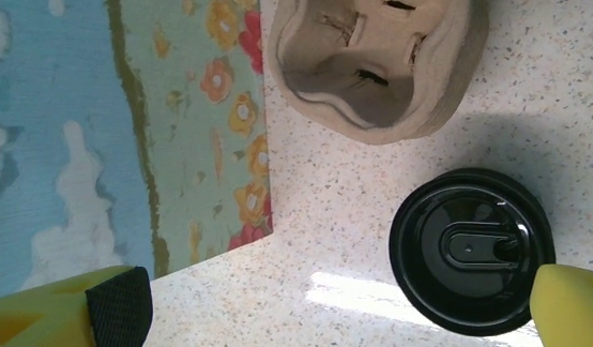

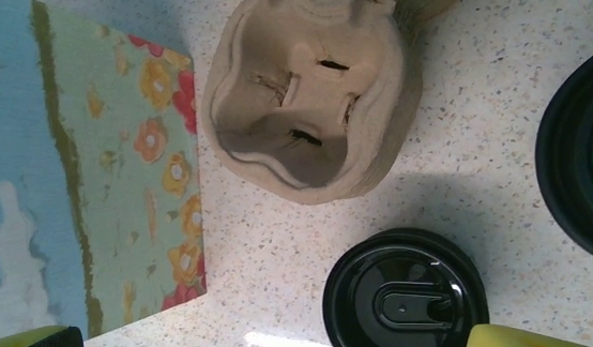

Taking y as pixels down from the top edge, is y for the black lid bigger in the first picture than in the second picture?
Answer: no
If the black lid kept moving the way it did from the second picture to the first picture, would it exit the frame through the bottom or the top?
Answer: the top
